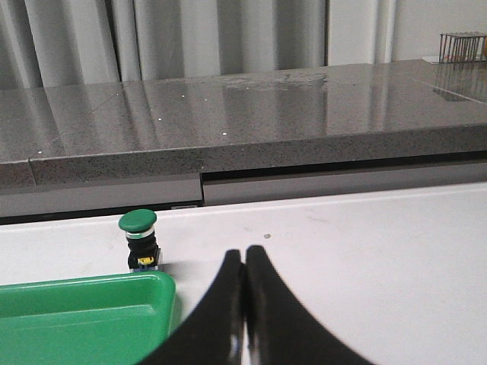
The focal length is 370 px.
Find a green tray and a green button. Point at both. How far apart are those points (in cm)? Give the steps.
Green tray: at (77, 315), depth ≈ 37.4 cm
Green button: at (139, 239), depth ≈ 38.3 cm
Difference across the image ≈ 9.4 cm
Depth difference = 38.3 - 37.4 = 0.9 cm
Distance = sqrt(difference across the image^2 + depth difference^2) = sqrt(9.4^2 + 0.9^2) = 9.4 cm
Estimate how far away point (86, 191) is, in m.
0.546
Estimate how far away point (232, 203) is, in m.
0.571
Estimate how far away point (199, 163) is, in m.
0.524
